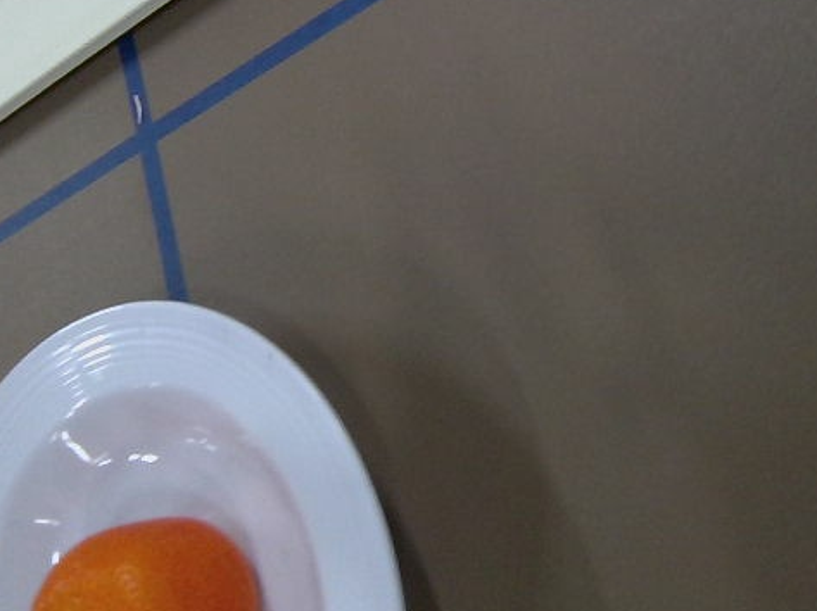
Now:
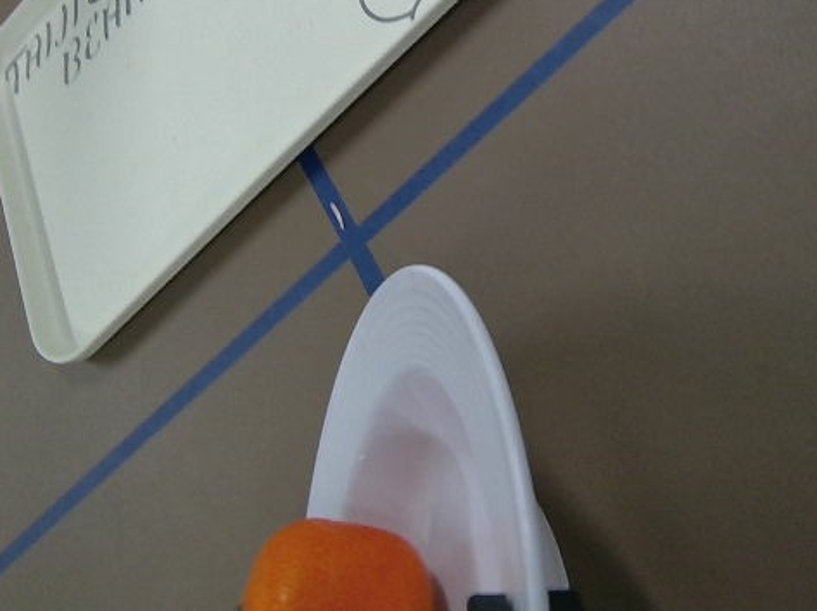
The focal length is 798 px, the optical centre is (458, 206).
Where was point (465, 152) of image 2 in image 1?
[256, 77]
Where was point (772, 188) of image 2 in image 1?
[485, 180]
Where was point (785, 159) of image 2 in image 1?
[502, 156]
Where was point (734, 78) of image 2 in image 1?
[486, 68]
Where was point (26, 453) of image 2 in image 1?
out of view
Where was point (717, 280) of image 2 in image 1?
[420, 251]
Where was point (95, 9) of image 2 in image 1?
out of view
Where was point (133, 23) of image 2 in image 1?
out of view
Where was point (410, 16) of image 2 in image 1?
out of view
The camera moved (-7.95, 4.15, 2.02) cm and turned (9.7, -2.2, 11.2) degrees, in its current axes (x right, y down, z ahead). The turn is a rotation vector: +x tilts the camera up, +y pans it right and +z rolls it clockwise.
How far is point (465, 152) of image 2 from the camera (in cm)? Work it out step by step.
Same point in image 1: (256, 77)
Lens distortion: small
With the camera's turn undone = (256, 77) rotated by (-9.7, 2.2, -11.2) degrees = (282, 251)
Shift in x = 282 - 465 = -183 px
Pixels from centre = 282 - 458 = -176 px
Depth = (focal length * move right - pixels from centre * move ahead) / shift = (798 * (-7.95) - (-176) * 2.02) / (-183) = (-6344.1 - (-355.52)) / (-183) = -5988.58 / (-183) = 32.7 cm
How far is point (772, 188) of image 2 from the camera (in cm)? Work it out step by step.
Same point in image 1: (485, 180)
Lens distortion: small
With the camera's turn undone = (485, 180) rotated by (-9.7, 2.2, -11.2) degrees = (524, 307)
Shift in x = 524 - 772 = -248 px
Pixels from centre = 524 - 458 = 66 px
Depth = (focal length * move right - pixels from centre * move ahead) / shift = (798 * (-7.95) - 66 * 2.02) / (-248) = (-6344.1 - 133.32) / (-248) = -6477.42 / (-248) = 26.1 cm
